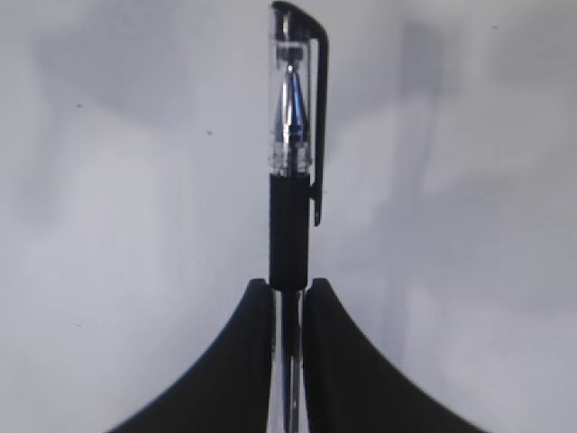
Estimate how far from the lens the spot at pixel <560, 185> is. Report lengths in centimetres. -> 18.6 cm
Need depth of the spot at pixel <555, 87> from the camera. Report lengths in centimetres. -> 17.6 cm
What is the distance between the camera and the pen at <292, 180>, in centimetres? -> 10.3 cm
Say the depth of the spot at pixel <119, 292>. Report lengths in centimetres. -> 18.6 cm
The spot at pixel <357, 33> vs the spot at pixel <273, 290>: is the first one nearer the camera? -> no
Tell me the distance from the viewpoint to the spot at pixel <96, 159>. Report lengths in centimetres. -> 17.3 cm
